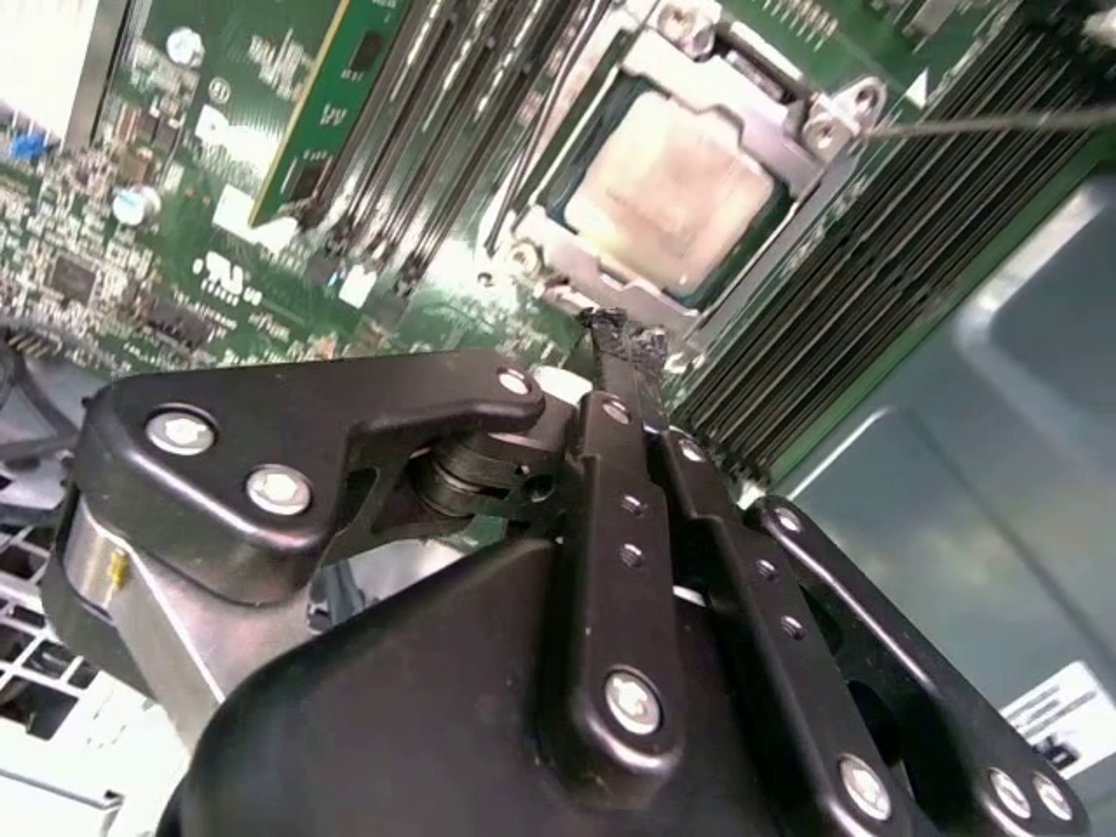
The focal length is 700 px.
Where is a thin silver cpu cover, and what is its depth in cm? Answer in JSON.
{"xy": [672, 192], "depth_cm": 17.8}
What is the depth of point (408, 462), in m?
0.110
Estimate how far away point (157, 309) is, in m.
0.203
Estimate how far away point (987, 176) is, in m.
0.180
